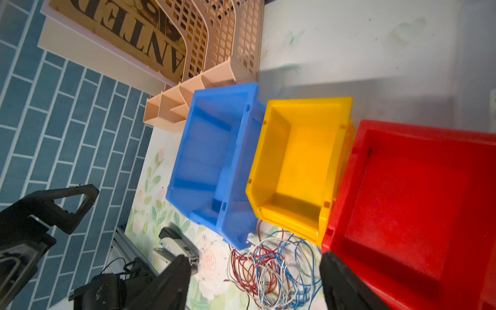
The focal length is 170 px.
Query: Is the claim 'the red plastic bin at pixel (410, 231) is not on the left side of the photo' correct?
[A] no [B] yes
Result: B
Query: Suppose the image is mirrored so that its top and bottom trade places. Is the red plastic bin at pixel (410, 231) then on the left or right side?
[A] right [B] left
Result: A
